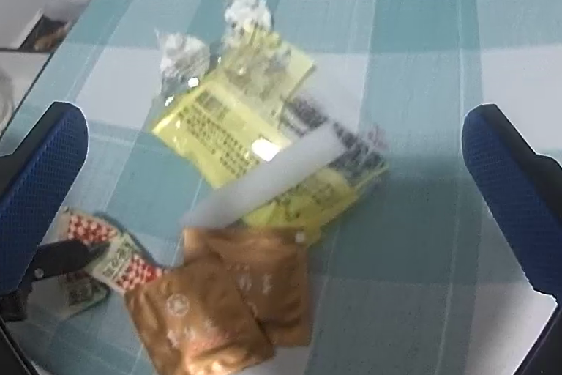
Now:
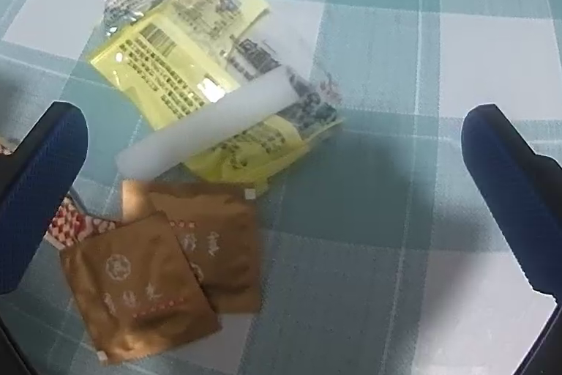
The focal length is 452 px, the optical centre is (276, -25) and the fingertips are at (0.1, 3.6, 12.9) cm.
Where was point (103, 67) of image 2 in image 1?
[164, 134]
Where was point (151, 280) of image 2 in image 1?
[209, 314]
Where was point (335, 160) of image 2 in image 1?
[384, 205]
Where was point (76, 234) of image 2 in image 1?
[144, 283]
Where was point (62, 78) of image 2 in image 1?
[127, 147]
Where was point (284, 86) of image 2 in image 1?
[331, 139]
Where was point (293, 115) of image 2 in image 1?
[341, 166]
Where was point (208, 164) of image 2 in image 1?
[264, 218]
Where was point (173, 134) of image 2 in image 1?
[230, 191]
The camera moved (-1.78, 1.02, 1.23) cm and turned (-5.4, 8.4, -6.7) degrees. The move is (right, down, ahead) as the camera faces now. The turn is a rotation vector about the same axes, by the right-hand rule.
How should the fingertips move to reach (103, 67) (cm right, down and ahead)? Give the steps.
In image 1: (164, 134)
Lens distortion: significant, but it mostly cancels in the depth
Corrected for the turn = (164, 134) rotated by (5.4, -8.4, 6.7) degrees = (79, 76)
Disparity in x = 79 - 103 = -24 px
Pixels from centre = 79 - 276 = -197 px
Depth = (focal length * move right - pixels from centre * move ahead) / disparity = (452 * (-1.78) - (-197) * 1.23) / (-24) = (-804.56 - (-242.31)) / (-24) = -562.25 / (-24) = 23.4 cm
Right of the camera ~ -9.7 cm
Down from the camera ~ 5.1 cm
From the fingertips = (right, down, depth) - fingertips = (-9.7, 5.1, 23.4) - (0.1, 3.6, 12.9) = (-9.8, 1.5, 10.5) cm
If I closed now, would that point be between the fingertips? no
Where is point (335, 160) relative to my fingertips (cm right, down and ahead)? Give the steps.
In image 1: (384, 205)
Lens distortion: too large to triangulate
Estimated depth ~ 20.3 cm
Right of the camera ~ 2.8 cm
Down from the camera ~ 8.9 cm
From the fingertips = (right, down, depth) - fingertips = (2.8, 8.9, 20.3) - (0.1, 3.6, 12.9) = (2.7, 5.3, 7.4) cm
If I closed now, would that point be between the fingertips? no
